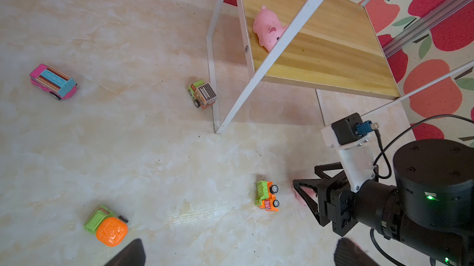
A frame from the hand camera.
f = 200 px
(1) If this photo were flipped left-to-right, would the pig appear to the left or right of the pink truck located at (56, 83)?
Solution: left
(2) Suppose the pig slid a tiny bit left within the picture. Would its on-screen distance from the pink truck grow?
Solution: no
(3) If you cropped rows off the top of the photo one at a time, which of the pig or the pink truck would disappear first?
Solution: the pig
